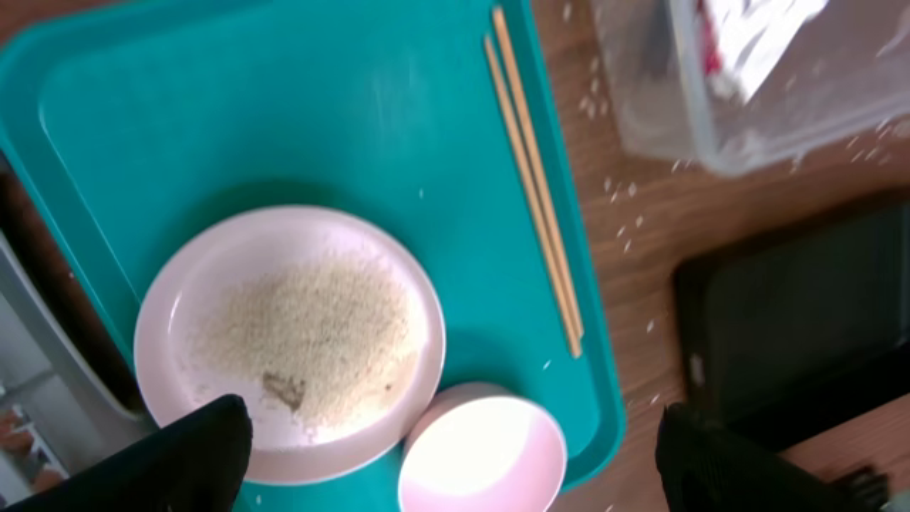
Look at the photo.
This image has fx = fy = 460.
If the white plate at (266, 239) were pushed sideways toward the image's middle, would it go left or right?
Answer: right
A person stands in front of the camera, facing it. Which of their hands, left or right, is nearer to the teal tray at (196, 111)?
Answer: right
